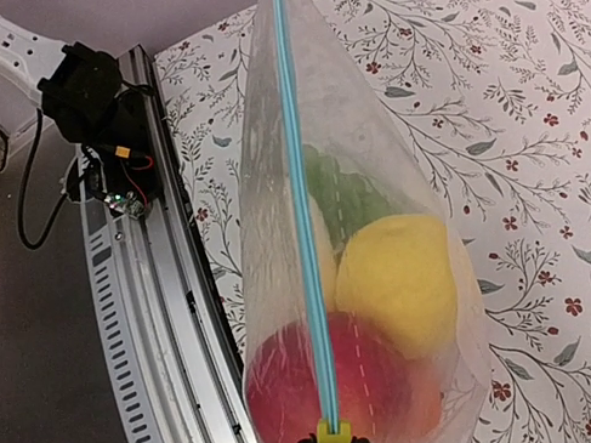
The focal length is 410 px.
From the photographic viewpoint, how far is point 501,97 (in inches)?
15.40

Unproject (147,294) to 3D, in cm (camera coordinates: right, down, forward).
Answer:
(-15.1, 7.2, 39.8)

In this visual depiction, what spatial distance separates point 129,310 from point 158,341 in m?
0.052

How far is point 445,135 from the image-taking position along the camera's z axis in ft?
1.273

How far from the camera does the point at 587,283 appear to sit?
290mm

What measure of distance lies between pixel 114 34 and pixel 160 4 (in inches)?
3.48

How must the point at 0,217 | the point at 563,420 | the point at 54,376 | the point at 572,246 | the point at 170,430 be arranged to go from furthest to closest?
the point at 0,217 → the point at 54,376 → the point at 170,430 → the point at 572,246 → the point at 563,420

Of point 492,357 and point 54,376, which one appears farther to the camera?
point 54,376

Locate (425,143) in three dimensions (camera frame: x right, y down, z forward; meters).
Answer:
(0.127, -0.078, 0.390)

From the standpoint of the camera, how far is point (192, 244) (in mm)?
409

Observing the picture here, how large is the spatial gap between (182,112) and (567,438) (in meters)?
0.534

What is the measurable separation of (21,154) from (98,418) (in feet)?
1.488

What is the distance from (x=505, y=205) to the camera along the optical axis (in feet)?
1.119

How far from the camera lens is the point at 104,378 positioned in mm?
370

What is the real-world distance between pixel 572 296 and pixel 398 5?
0.420 m

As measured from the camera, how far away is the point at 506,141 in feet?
1.206

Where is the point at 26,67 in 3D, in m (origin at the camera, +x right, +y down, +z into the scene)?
(-0.272, -0.156, 0.337)

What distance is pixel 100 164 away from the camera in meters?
0.477

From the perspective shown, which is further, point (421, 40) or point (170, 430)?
point (421, 40)

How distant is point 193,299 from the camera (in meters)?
0.388

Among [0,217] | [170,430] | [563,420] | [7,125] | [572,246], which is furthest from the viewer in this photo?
[7,125]

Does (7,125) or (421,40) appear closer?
(421,40)

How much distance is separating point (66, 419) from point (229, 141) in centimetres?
35.5
